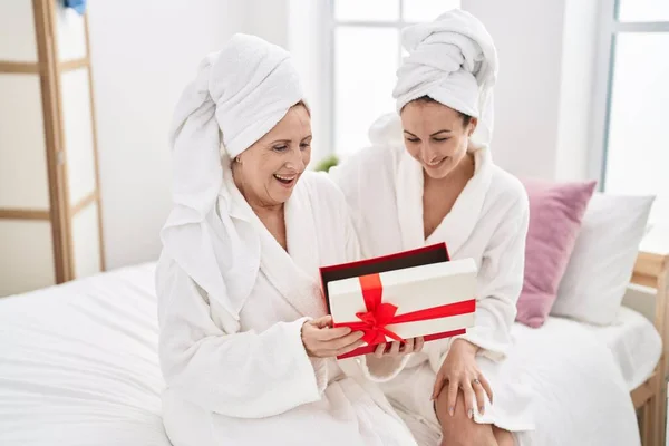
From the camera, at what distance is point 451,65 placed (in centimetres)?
170

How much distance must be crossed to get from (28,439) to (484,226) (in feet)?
3.79

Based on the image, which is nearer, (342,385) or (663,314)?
(342,385)

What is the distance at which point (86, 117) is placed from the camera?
3.09m

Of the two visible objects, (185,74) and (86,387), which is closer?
(86,387)

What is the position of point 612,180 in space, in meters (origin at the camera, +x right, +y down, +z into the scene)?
(1.03, -0.16, 2.81)

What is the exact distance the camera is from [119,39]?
10.8 ft

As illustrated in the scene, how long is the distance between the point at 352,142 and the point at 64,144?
140 centimetres

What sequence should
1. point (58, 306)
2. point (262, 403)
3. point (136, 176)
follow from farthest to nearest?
point (136, 176) > point (58, 306) > point (262, 403)

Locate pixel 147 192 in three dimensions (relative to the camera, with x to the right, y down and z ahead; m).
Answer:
(-0.86, -0.14, 3.48)

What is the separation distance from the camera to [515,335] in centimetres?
215

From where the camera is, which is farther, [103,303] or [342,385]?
[103,303]

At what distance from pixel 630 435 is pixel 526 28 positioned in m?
1.36

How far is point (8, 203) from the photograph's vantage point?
2789 millimetres

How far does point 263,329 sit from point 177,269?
226 mm

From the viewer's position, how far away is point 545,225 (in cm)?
236

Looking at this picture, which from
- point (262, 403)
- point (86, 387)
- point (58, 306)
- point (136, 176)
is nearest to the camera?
point (262, 403)

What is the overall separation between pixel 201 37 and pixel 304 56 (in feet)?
1.61

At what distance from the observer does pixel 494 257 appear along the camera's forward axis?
74.8 inches

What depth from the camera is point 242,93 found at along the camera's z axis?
154 centimetres

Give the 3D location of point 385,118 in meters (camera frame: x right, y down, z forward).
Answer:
(0.13, -0.27, 1.98)

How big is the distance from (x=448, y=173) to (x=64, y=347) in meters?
1.11

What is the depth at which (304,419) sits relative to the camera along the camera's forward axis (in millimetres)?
1534
